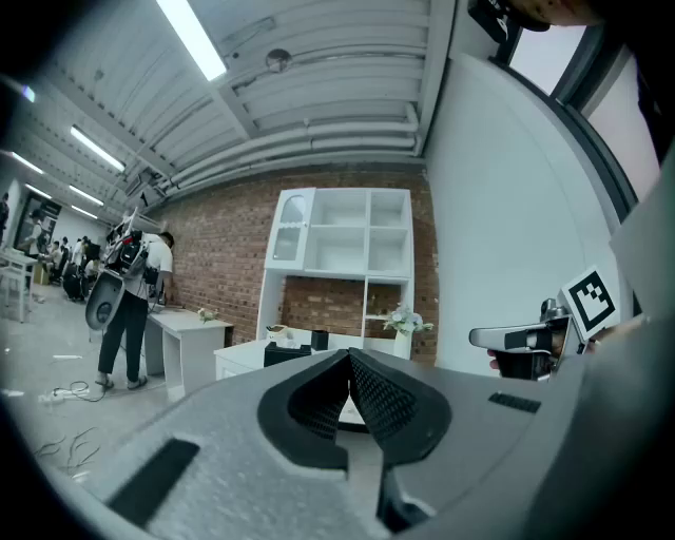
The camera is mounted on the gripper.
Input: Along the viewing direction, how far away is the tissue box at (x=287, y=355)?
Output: 0.593 meters
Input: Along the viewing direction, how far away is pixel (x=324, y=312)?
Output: 1.220 meters
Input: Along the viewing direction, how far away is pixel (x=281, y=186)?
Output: 1.555 meters
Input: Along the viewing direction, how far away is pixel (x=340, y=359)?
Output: 0.097 meters
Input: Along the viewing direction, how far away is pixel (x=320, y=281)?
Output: 1.276 meters
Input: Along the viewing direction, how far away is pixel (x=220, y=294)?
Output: 1.391 meters
